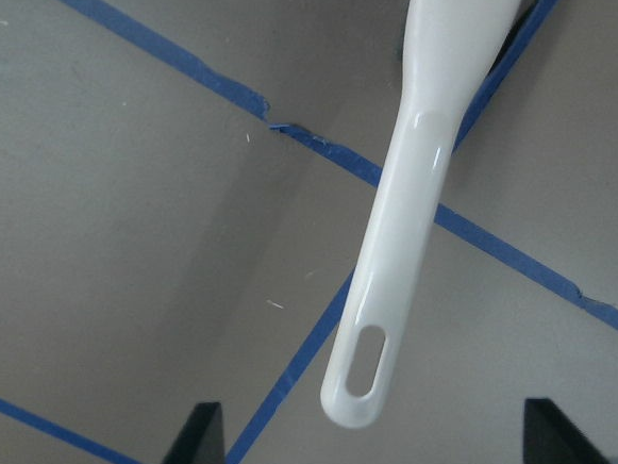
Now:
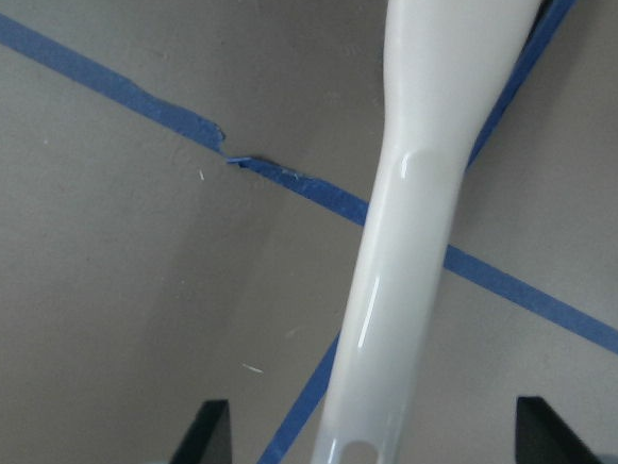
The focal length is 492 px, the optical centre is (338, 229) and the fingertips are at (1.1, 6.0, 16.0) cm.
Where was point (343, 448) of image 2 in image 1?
[359, 331]
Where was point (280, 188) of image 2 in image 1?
[310, 152]
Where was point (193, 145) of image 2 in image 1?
[243, 112]
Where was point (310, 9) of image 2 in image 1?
[344, 9]
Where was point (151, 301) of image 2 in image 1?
[196, 242]
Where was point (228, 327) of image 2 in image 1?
[258, 267]
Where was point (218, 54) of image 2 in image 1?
[269, 41]
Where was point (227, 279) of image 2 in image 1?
[260, 226]
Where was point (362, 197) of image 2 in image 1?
[375, 162]
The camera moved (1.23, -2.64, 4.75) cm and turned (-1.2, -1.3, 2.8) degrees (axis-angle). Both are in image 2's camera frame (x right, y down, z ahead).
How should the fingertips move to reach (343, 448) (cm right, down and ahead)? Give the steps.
Same point in image 1: (359, 331)
Lens distortion: small
Without the rotation = (359, 331) rotated by (1.2, 1.3, -2.8) degrees = (375, 319)
Disparity in y = 319 - 448 = -129 px
Pixels from centre = 319 - 229 = 90 px
Depth = (focal length × move down - pixels from centre × move ahead) / disparity = (492 × (-2.64) - 90 × 4.75) / (-129) = (-1298.88 - 427.5) / (-129) = -1726.38 / (-129) = 13.4 cm
Right of the camera = (x - centre x) × depth / focal length = (343 - 338) × 13.4 / 492 = 0.1 cm
Down from the camera = (y - centre y) × depth / focal length = (448 - 229) × 13.4 / 492 = 6.0 cm
Offset = (right, down, depth) - fingertips = (0.1, 6.0, 13.4) - (1.1, 6.0, 16.0) = (-1.0, 0.0, -2.6) cm
Is that point where the fingertips would close? maybe
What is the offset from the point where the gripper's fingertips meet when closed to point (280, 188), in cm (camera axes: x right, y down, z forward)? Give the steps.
Same point in image 1: (310, 152)
Lens distortion: small
Without the rotation = (310, 152) rotated by (1.2, 1.3, -2.8) degrees = (317, 143)
Disparity in y = 143 - 188 = -45 px
Pixels from centre = 143 - 229 = -86 px
Depth = (focal length × move down - pixels from centre × move ahead) / disparity = (492 × (-2.64) - (-86) × 4.75) / (-45) = (-1298.88 - (-408.5)) / (-45) = -890.38 / (-45) = 19.8 cm
Right of the camera = (x - centre x) × depth / focal length = (280 - 338) × 19.8 / 492 = -2.3 cm
Down from the camera = (y - centre y) × depth / focal length = (188 - 229) × 19.8 / 492 = -1.7 cm
Offset = (right, down, depth) - fingertips = (-2.3, -1.7, 19.8) - (1.1, 6.0, 16.0) = (-3.4, -7.7, 3.8) cm
Is that point where the fingertips would close? no
